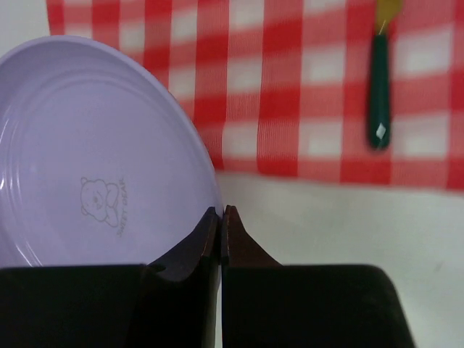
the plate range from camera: 18.4 cm
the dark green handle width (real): 1.2 cm
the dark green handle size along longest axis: 7.8 cm
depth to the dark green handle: 18.9 cm
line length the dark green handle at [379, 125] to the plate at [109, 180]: 18.1 cm
